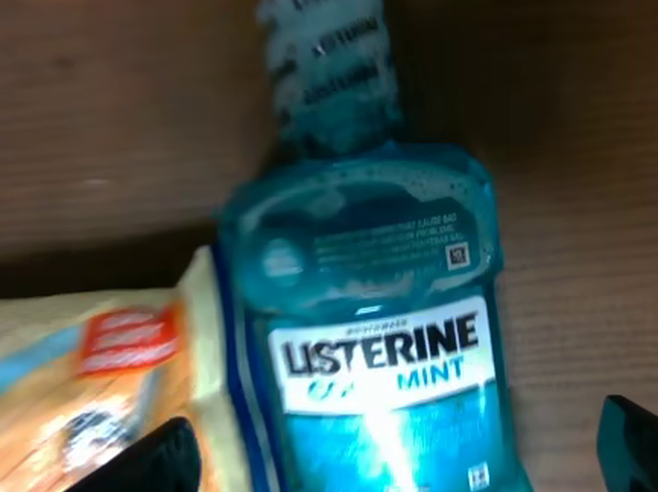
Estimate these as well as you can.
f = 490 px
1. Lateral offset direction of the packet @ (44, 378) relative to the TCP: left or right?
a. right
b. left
b. left
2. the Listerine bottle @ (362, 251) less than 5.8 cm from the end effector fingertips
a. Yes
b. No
a. Yes
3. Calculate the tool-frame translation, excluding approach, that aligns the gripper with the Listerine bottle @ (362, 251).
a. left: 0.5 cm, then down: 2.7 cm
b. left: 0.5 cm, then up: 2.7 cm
b. left: 0.5 cm, then up: 2.7 cm
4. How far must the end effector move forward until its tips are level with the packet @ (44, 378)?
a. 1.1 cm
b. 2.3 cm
b. 2.3 cm
